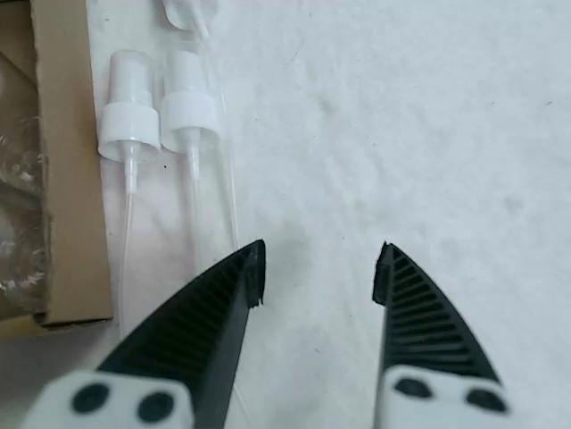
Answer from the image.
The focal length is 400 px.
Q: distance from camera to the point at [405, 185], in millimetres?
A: About 176mm
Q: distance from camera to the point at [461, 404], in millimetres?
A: About 68mm
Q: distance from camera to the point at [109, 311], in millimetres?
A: About 159mm
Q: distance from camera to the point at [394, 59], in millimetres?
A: About 191mm
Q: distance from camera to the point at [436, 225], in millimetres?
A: About 172mm
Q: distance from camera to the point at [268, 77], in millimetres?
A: About 187mm
